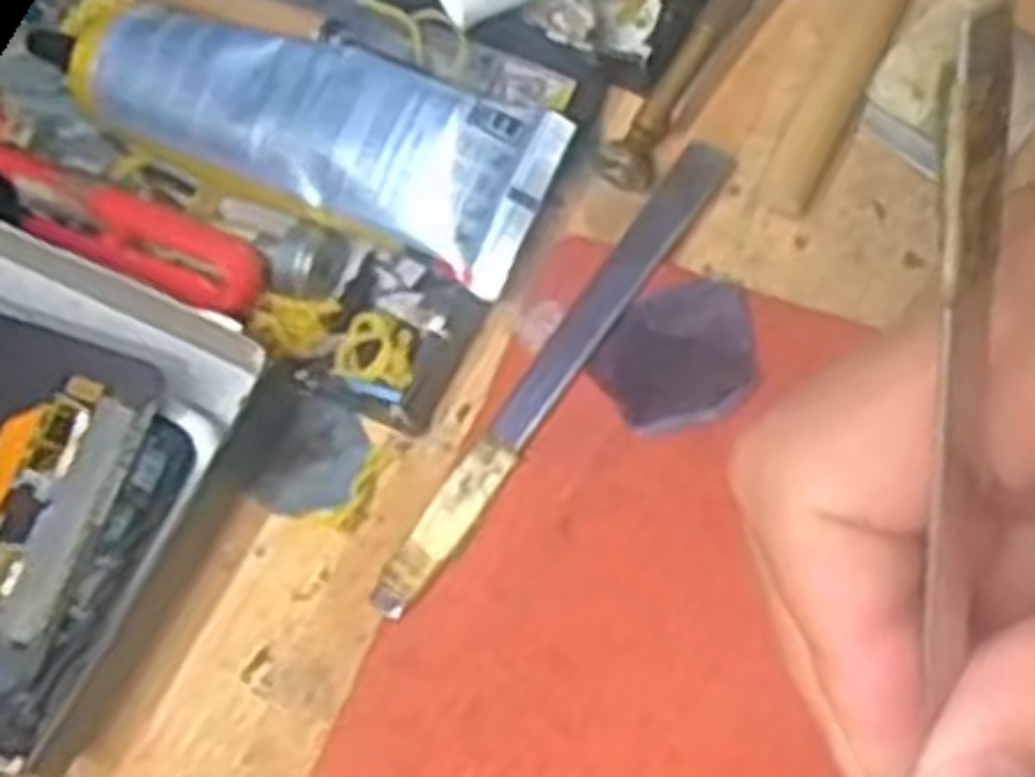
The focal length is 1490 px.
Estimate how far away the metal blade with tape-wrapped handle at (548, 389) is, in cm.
33.0
